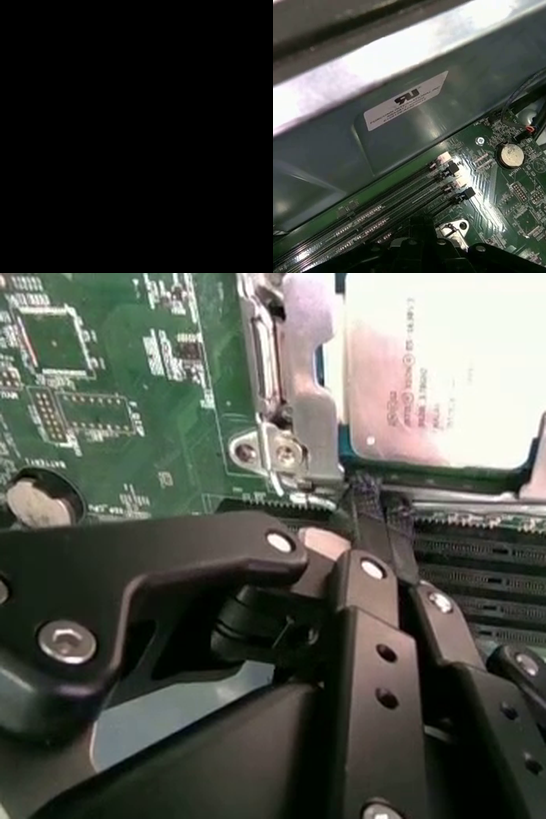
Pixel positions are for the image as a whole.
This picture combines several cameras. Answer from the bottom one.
1. Quick one: depth of the surface at 216,478? Reply in plain English.
It's roughly 0.17 m from the lens.
2. I wonder if the surface at 533,748 is further away from the camera than the surface at 533,602. Return a boolean.
false
3. Give me the depth of the surface at 185,780. Reply in plain English.
Roughly 0.07 m from the viewpoint.
